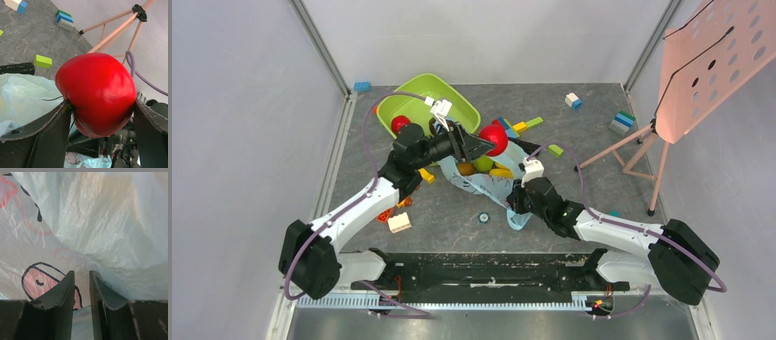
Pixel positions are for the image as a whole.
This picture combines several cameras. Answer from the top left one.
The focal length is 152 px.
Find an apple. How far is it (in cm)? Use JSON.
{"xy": [96, 91], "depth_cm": 12.2}
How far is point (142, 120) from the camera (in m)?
0.112
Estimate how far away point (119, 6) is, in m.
0.655
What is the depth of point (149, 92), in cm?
82.4
